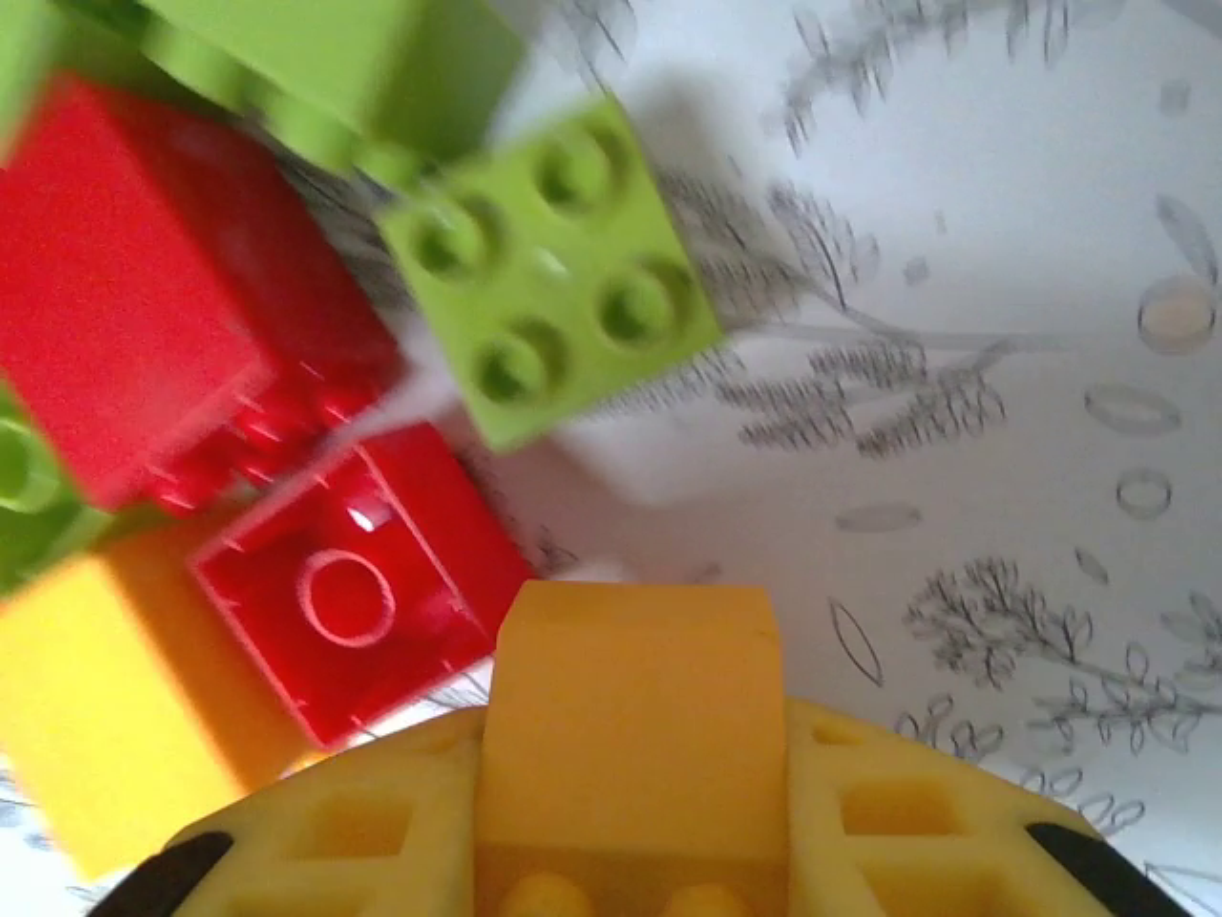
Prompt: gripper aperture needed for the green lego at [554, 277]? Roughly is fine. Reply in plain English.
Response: The span of the green lego at [554, 277] from edge to edge is 0.03 m.

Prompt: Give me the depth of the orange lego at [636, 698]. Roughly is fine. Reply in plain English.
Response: As far as I can tell, the orange lego at [636, 698] is 0.07 m from the camera.

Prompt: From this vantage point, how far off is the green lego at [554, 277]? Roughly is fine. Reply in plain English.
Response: The green lego at [554, 277] is at a depth of 0.09 m.

